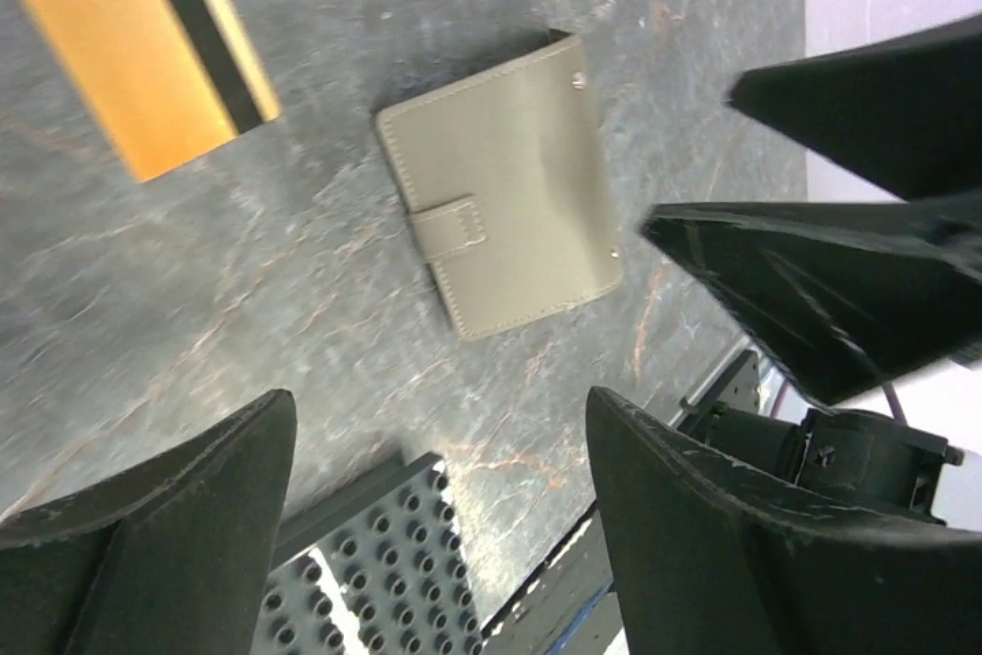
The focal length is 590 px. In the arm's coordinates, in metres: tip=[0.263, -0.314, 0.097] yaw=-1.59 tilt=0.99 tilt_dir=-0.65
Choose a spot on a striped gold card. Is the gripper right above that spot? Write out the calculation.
Striped gold card: at (157, 55)
Going straight down, the gripper lands at: (277, 356)
Error right in the image ≈ -0.037 m
Error up in the image ≈ 0.095 m
Image right, in the arm's axes = (cos(yaw), sin(yaw)) = (cos(-1.59), sin(-1.59)) = (-0.019, -1.000)
Image up, in the arm's axes = (-sin(yaw), cos(yaw)) = (1.000, -0.019)
Move = error right × image right + error up × image up = -0.037 × (-0.019, -1.000) + 0.095 × (1.000, -0.019) = (0.096, 0.035) m
Goal = tip + move = (0.263, -0.314) + (0.096, 0.035) = (0.359, -0.279) m
Distance to move = √(0.096² + 0.035²) = 0.102 m
Lined up (within 0.02 m)? 0.102 ≥ 0.02, so no
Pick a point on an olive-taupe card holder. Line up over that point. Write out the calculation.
Olive-taupe card holder: at (490, 142)
Going straight down, the gripper lands at: (277, 356)
Error right in the image ≈ 0.075 m
Error up in the image ≈ 0.078 m
Image right, in the arm's axes = (cos(yaw), sin(yaw)) = (cos(-1.59), sin(-1.59)) = (-0.019, -1.000)
Image up, in the arm's axes = (-sin(yaw), cos(yaw)) = (1.000, -0.019)
Move = error right × image right + error up × image up = 0.075 × (-0.019, -1.000) + 0.078 × (1.000, -0.019) = (0.077, -0.076) m
Goal = tip + move = (0.263, -0.314) + (0.077, -0.076) = (0.340, -0.390) m
Distance to move = √(0.077² + (-0.076)²) = 0.108 m
Lined up before the move (within 0.02 m)? 0.108 ≥ 0.02, so no
